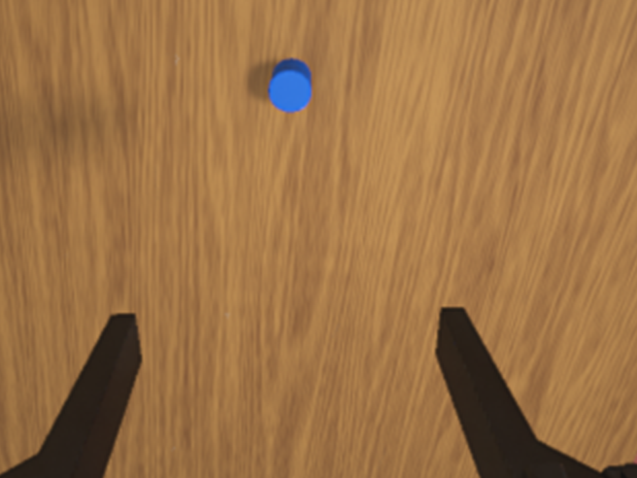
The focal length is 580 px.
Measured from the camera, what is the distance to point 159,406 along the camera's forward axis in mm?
559

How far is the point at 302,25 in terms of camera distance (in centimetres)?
38.7

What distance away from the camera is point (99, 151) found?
431 millimetres

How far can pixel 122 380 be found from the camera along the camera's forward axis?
5.31 inches

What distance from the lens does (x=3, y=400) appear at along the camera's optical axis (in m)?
0.554

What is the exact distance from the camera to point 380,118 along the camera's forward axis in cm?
42.1

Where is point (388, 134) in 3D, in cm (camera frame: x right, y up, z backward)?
(5.2, 7.8, -42.7)

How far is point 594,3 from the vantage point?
1.254 feet

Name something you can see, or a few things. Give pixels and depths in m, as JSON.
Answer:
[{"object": "cylinder", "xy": [289, 85], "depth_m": 0.370}]

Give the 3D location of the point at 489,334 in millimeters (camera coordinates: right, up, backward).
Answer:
(149, -82, -520)

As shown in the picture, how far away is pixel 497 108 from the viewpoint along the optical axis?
41.8cm
